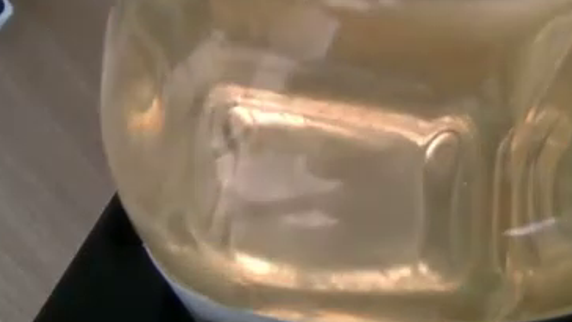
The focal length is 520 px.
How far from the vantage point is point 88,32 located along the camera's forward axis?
1.627 feet

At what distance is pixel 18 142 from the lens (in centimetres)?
42.0

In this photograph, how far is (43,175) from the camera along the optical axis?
43.0cm

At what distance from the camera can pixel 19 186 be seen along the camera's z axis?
41.4cm

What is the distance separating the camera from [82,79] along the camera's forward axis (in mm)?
478

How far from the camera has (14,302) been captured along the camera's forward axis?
0.390 meters
